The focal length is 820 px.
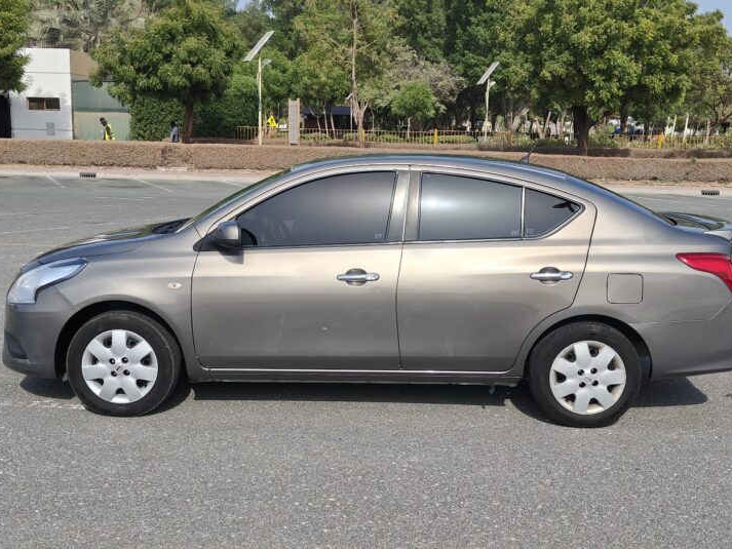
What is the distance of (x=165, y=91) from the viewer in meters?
33.6

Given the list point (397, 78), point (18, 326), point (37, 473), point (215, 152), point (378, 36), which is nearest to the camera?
point (37, 473)

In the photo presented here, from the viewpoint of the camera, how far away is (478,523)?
12.1 ft

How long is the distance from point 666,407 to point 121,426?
3441mm

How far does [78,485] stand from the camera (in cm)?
404

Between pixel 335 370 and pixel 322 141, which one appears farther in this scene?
pixel 322 141

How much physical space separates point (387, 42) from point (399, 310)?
4492 cm

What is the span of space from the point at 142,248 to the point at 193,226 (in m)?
0.33

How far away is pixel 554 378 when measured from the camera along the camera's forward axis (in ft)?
15.8

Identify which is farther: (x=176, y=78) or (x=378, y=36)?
(x=378, y=36)

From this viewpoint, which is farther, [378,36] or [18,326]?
[378,36]

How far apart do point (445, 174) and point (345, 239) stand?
2.38ft

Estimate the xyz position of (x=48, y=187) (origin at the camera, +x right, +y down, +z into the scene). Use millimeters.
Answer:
(-8442, -2323, 21866)

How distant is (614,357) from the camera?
4.76 m

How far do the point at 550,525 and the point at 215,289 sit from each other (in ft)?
7.62

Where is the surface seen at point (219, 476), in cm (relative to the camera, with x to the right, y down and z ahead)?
(-75, 103, 416)

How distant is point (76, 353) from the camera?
488cm

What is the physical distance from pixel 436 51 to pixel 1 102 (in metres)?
30.8

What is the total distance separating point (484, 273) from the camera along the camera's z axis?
4743 mm

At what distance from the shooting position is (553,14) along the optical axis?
106 ft

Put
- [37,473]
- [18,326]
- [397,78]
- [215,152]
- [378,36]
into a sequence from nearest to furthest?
[37,473] < [18,326] < [215,152] < [378,36] < [397,78]

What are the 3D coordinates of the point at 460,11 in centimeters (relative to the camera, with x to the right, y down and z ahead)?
(686, -1907, 5908)

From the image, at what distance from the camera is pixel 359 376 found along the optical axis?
492 cm
